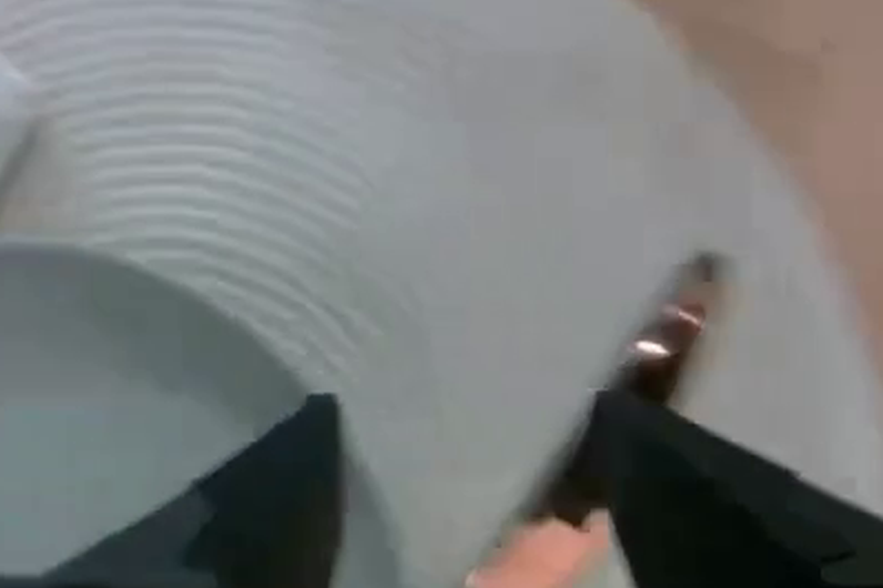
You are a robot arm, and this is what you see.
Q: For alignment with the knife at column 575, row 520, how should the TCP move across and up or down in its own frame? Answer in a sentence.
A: It's 26 mm right and 58 mm down in the gripper's frame.
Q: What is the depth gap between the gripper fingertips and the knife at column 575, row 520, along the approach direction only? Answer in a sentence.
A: Measured along the approach axis, the fingertips are short of the knife at column 575, row 520 by 54 mm.
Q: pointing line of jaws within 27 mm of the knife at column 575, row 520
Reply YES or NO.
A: NO
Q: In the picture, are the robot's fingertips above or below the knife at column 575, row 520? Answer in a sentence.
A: In the picture, the robot's fingertips are above the knife at column 575, row 520.
